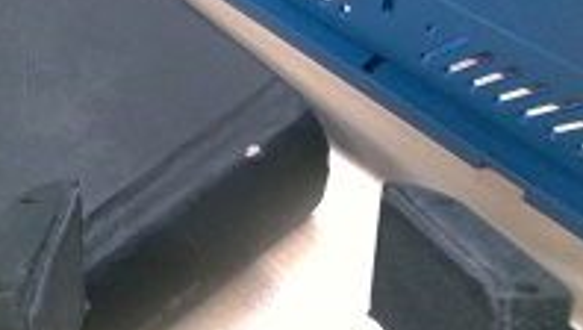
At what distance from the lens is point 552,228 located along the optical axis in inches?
5.94

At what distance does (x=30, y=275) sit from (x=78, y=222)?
0.066 ft

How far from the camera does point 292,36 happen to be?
179 millimetres

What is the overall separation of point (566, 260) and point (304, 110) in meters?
0.072

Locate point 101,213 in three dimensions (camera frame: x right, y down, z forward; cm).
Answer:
(-2.9, 0.7, 9.5)

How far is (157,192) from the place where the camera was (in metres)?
0.098

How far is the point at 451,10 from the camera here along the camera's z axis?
14.3 cm

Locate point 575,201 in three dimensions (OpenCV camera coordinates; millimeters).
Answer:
(58, 8, 147)

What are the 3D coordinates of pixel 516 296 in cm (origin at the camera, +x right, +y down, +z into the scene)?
(2.3, 1.3, 7.0)

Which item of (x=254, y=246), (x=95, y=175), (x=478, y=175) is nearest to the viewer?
(x=95, y=175)

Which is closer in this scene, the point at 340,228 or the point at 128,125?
the point at 128,125

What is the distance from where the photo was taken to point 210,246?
10.8 cm

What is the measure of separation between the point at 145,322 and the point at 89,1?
0.222 feet

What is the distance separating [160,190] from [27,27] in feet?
0.176

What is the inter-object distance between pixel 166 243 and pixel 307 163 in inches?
1.24

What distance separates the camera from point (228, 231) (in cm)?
11.0

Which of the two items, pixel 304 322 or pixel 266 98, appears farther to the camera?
pixel 304 322

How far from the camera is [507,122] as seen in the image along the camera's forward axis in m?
0.152

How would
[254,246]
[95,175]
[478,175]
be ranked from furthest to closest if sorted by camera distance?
[478,175], [254,246], [95,175]

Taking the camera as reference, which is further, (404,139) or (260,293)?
(404,139)

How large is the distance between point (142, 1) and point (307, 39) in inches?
2.25

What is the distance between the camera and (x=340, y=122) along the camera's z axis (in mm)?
167

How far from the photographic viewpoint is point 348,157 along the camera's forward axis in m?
0.161
